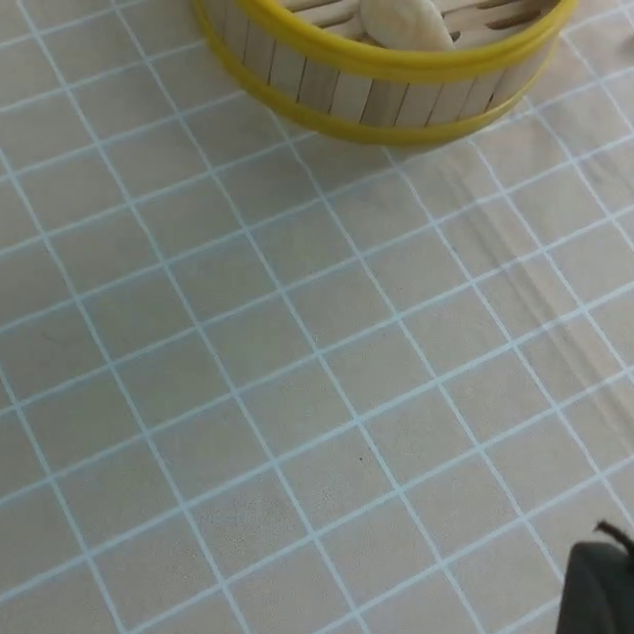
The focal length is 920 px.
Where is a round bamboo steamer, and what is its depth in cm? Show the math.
Pixel: (365, 93)
Opposite edges: (229, 72), (540, 72)
Apparent span = 540 − 229 = 311 px
Real span ≈ 17.6 cm
Depth = focal length × real span ÷ apparent span = 920 × 17.6 ÷ 311 = 52.1 cm
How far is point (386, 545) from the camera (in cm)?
43.9
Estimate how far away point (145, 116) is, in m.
0.509
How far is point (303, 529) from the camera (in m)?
0.437
